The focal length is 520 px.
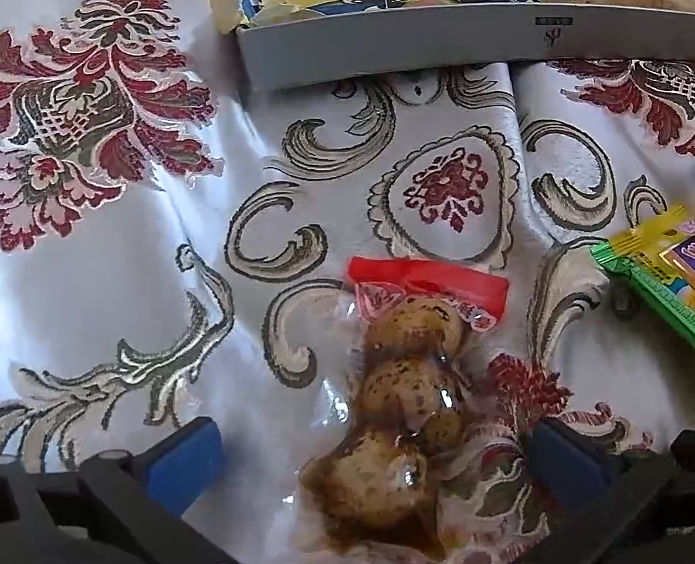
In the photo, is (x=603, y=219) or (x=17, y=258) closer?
(x=17, y=258)

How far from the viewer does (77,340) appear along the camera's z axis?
161 millimetres

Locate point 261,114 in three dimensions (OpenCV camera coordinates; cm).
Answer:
(-4.7, -9.1, 27.1)

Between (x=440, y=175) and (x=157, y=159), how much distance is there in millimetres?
127

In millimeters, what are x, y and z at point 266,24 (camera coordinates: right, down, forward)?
(-42, -129, 234)

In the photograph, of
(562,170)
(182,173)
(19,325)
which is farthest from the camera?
(182,173)

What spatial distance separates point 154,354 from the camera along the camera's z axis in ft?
0.54

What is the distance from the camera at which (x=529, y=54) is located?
25.9 cm

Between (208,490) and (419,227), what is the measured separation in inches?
4.82

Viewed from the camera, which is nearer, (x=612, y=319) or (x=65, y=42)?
(x=612, y=319)

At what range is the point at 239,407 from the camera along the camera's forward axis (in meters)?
0.16

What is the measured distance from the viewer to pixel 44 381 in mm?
148

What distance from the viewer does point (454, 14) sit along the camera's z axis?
0.781 ft

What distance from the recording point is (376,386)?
15.2 centimetres

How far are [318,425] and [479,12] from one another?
8.54 inches

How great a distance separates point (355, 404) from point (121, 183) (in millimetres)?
136

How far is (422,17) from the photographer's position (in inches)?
9.34
